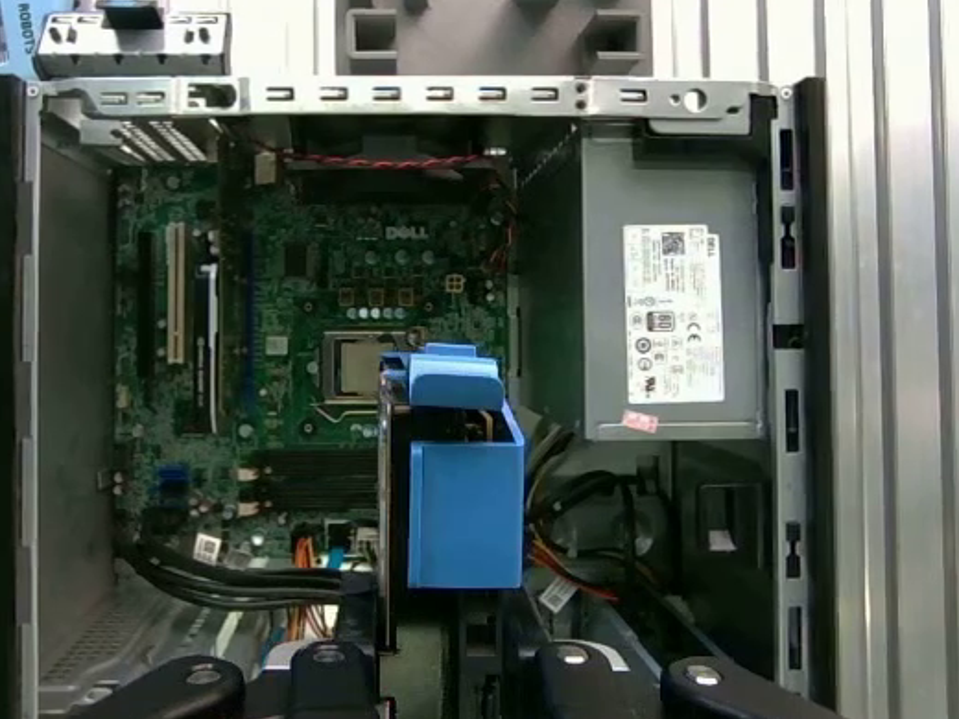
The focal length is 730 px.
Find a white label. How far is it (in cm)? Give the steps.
Location: (672, 303)
Edge pixels: (671, 226), (676, 403)
Size in the image = √((676 − 671)² + (403 − 226)²) = 177 px
True size ≈ 7.7 cm
Distance from the camera = focal length × true size ÷ size in the image = 730 × 7.7 ÷ 177 = 31.8 cm
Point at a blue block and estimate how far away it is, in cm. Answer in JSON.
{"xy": [465, 496], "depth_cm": 12.2}
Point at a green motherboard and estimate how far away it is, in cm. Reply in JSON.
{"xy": [303, 323], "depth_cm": 45.2}
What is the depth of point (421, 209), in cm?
45.6
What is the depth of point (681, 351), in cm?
31.6
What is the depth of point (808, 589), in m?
0.303
